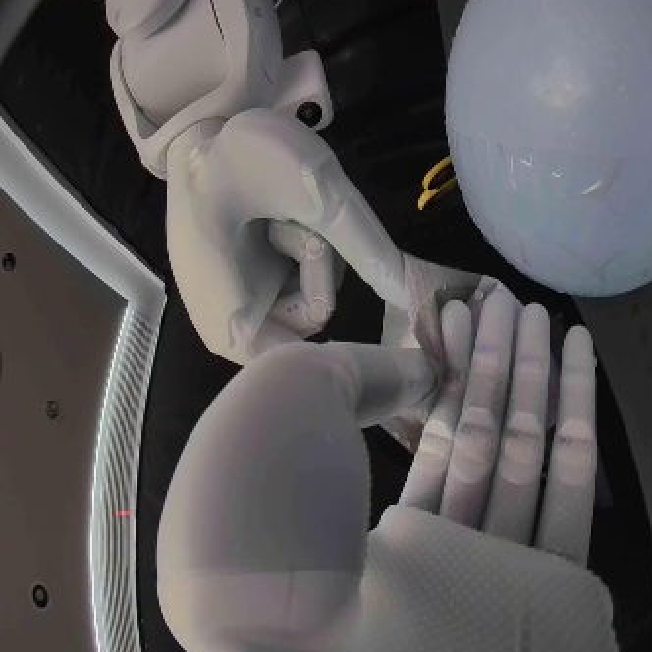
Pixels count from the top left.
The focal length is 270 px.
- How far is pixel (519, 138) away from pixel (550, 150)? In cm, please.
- roughly 1.5 cm
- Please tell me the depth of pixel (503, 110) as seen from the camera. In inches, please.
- The depth is 3.4 in.
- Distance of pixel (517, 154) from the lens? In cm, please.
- 9.0 cm or so.
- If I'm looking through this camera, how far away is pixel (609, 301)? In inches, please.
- The camera is 7.0 in from pixel (609, 301).
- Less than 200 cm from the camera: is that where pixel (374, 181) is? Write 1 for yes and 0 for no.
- 1
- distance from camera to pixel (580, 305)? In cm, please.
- Estimated at 23.5 cm.
